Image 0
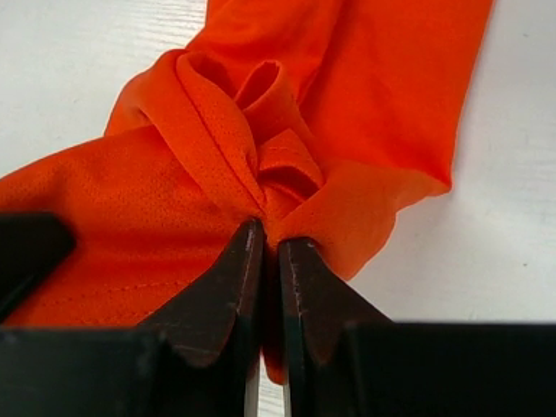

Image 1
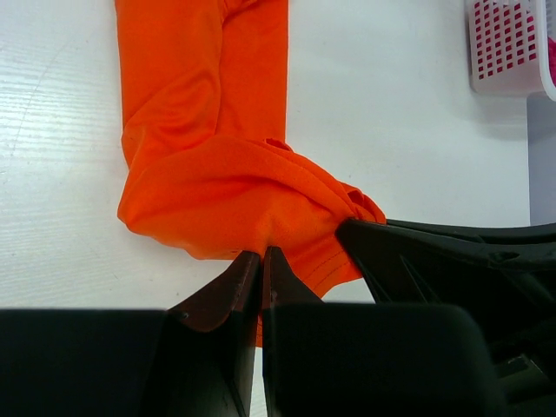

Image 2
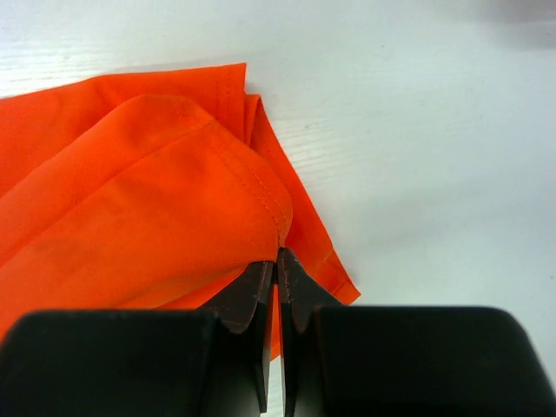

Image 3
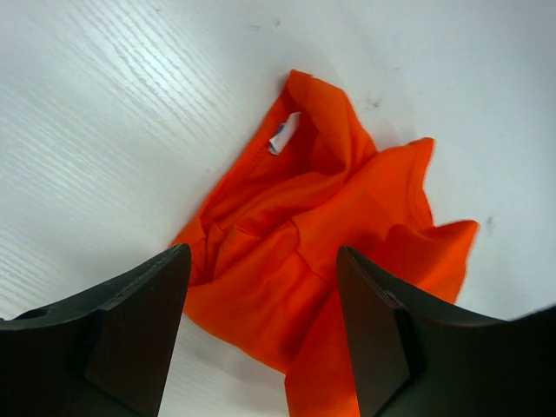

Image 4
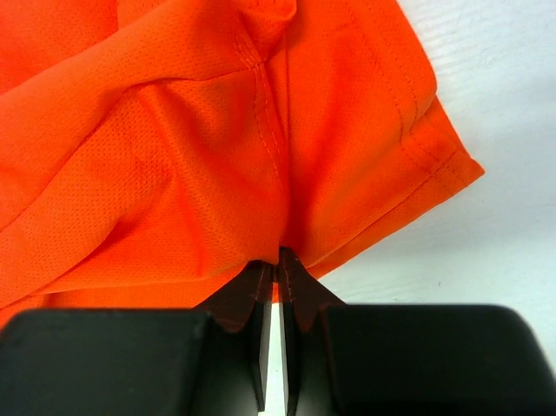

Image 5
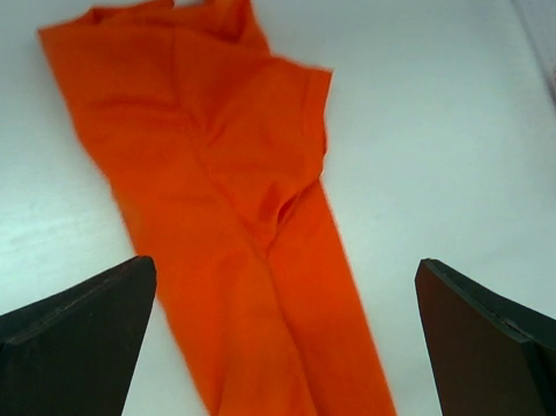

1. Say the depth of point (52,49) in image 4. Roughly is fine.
around 5 inches
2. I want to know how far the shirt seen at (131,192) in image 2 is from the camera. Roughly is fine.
around 7 inches
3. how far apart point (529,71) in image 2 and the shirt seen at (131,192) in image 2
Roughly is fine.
around 12 inches
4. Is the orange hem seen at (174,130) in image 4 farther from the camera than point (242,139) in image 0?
no
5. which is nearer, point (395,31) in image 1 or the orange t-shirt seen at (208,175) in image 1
the orange t-shirt seen at (208,175) in image 1
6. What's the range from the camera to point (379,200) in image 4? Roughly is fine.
around 6 inches
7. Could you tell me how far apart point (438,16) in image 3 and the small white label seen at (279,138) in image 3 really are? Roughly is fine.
around 7 inches
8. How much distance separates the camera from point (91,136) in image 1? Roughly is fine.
around 10 inches
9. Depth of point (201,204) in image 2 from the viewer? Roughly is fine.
around 7 inches
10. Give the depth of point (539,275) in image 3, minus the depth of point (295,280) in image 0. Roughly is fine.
12 inches
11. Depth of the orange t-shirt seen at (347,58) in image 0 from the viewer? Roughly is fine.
around 11 inches
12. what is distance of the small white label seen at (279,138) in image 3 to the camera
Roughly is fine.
around 8 inches
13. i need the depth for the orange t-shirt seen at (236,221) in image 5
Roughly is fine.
around 13 inches
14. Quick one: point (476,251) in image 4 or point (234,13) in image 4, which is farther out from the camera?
point (476,251) in image 4
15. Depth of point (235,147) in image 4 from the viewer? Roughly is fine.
around 5 inches
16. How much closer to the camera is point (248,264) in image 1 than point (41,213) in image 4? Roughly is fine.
1 inch
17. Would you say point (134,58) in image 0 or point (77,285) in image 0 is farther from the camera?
point (134,58) in image 0
